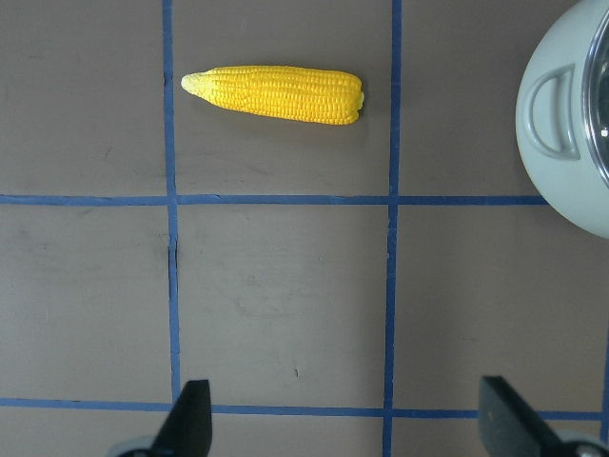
Depth estimate for the point at column 71, row 420, please. (in cm) Tell me briefly.
The depth is 51.1 cm.
How far is the point at column 204, row 222 located from the point at column 373, row 121, in cm? Tell me briefly.
Best guess: 21.1 cm.
how about the point at column 407, row 108, is it farther than 60 cm from the camera
no
Give the depth of the point at column 444, row 326 relative to the camera. (in cm) Tell me briefly.
Close to 48.0 cm.
What's the camera depth reading for the point at column 253, row 255, in cm? Tell me briefly.
About 48.1 cm.
